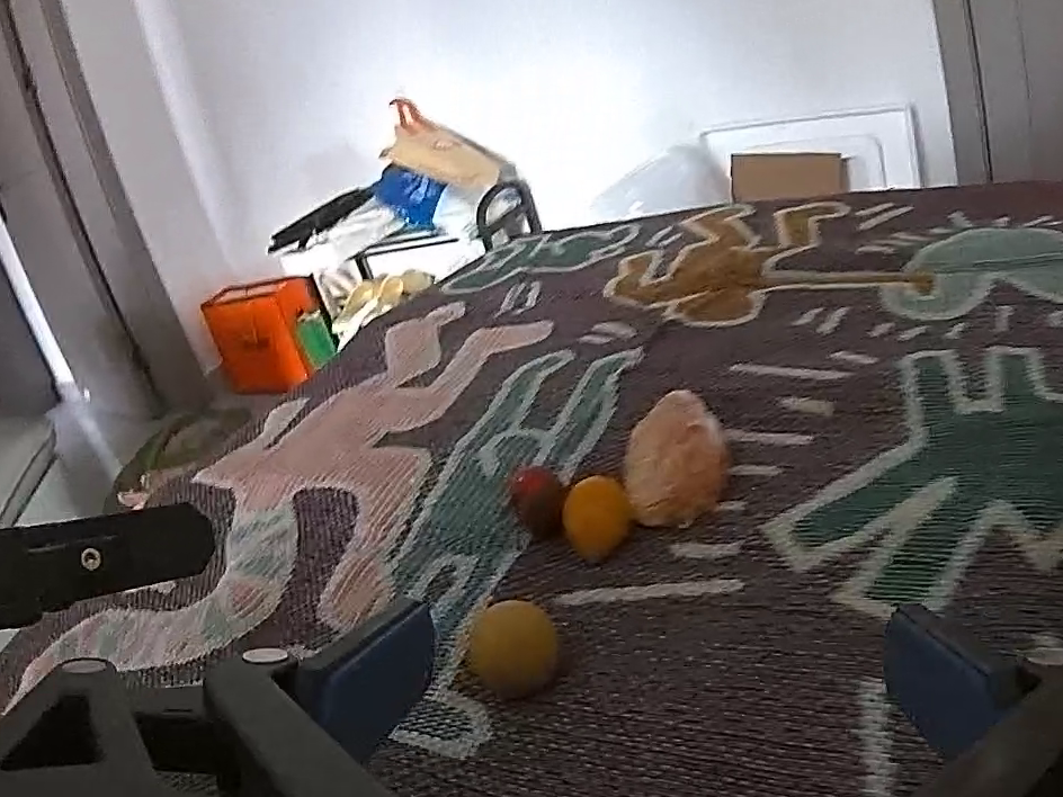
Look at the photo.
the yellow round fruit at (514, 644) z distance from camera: 227 millimeters
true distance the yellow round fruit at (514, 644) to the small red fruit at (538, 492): 73 millimeters
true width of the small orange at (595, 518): 25 millimeters
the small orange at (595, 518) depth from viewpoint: 277 millimeters
